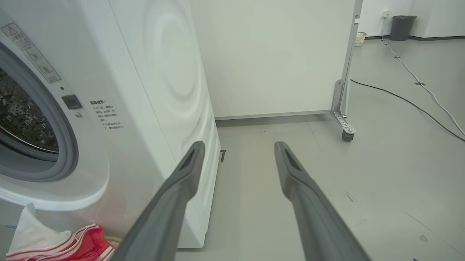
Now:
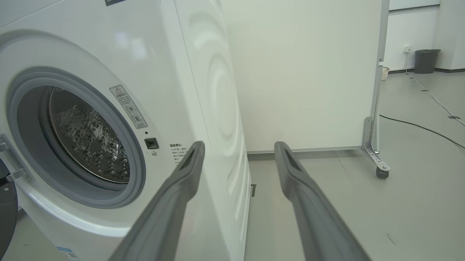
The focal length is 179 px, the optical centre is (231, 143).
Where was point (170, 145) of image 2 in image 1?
[91, 103]
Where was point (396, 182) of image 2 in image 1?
[360, 144]
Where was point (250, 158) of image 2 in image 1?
[219, 124]
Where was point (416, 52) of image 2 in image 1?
[393, 17]
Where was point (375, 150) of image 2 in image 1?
[343, 114]
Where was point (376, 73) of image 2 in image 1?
[351, 31]
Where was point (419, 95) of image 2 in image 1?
[390, 61]
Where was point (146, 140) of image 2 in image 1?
[64, 97]
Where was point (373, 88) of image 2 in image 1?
[347, 48]
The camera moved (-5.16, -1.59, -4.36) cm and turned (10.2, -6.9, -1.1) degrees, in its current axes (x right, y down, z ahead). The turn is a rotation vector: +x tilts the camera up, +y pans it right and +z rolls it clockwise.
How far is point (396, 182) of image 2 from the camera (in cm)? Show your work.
Match in image 1: (360, 144)
Lens distortion: too large to triangulate
Depth by eye: about 74.9 cm
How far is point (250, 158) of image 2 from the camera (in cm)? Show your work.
Match in image 1: (219, 124)
Lens distortion: small
Without the rotation = (219, 124) rotated by (-10.2, 6.9, 1.1) degrees = (241, 156)
Parallax in x = 241 - 250 = -9 px, too small to triangulate
Depth by eye: about 113.3 cm
